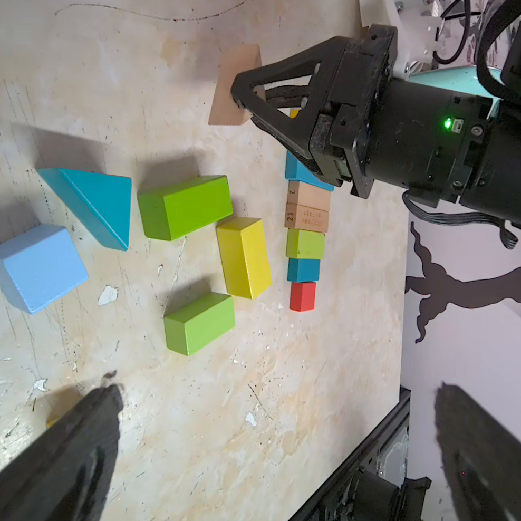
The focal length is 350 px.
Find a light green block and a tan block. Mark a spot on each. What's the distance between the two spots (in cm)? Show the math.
Light green block: at (205, 318), depth ≈ 26.6 cm
Tan block: at (307, 195), depth ≈ 39.8 cm
Offset in the image plane ≈ 12.8 cm
Depth offset = 39.8 − 26.6 = 13.2 cm
Total distance = √(offset in the image plane² + depth offset²) = √(12.8² + 13.2²) = 18.4 cm
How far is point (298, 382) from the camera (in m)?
0.419
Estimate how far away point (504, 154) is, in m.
0.172
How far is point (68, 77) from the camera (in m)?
0.206
